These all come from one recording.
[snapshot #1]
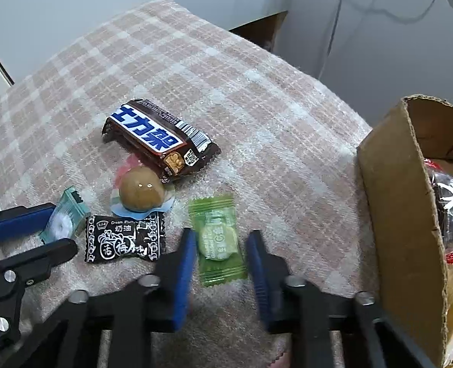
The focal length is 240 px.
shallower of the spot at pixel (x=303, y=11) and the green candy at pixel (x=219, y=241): The green candy at pixel (x=219, y=241).
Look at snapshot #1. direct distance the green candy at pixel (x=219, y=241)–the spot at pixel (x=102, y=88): 15.6 cm.
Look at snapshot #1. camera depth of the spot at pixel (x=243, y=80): 17.4 cm.
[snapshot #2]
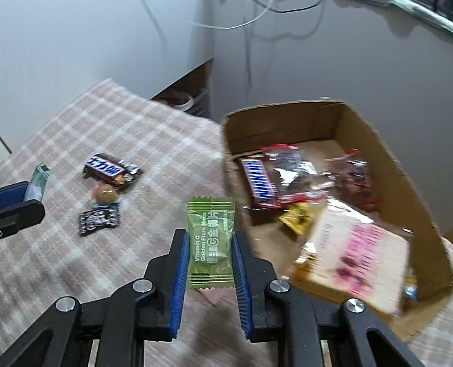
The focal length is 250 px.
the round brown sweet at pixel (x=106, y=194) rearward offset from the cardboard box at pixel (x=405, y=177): 4.5 cm.
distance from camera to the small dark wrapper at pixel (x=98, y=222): 24.1 cm.
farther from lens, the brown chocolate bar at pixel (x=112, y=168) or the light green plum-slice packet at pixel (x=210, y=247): The brown chocolate bar.
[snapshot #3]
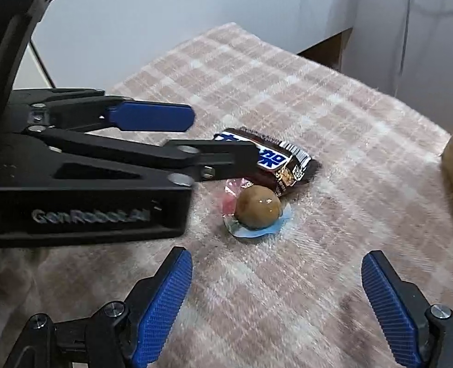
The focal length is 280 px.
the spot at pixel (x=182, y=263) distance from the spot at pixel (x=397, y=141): 17.7 cm.
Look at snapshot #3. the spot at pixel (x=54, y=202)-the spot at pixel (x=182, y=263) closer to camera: The spot at pixel (x=54, y=202).
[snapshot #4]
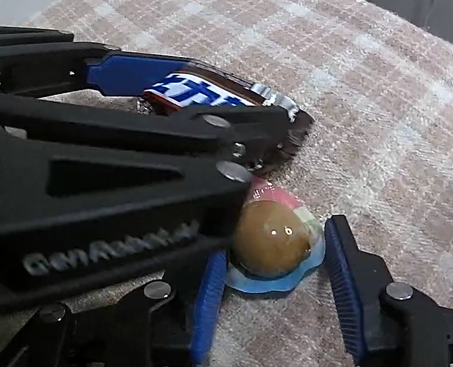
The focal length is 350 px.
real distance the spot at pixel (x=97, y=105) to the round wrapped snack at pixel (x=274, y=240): 11.2 cm.
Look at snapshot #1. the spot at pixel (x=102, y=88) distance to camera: 16.8 cm.
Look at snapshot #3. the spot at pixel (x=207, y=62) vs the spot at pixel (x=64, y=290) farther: The spot at pixel (x=207, y=62).
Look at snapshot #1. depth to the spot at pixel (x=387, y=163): 11.0 cm.
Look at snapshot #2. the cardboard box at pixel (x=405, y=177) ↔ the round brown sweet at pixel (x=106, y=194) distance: 31.9 cm.
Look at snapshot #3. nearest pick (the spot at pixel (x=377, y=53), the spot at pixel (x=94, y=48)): The spot at pixel (x=94, y=48).
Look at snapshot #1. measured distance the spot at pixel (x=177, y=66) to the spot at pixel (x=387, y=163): 17.3 cm.
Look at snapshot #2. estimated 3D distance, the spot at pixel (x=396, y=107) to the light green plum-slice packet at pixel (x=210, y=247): 59.8 cm.
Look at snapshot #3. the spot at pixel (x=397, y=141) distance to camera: 18.6 cm.
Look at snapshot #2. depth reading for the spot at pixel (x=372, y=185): 26.0 cm.
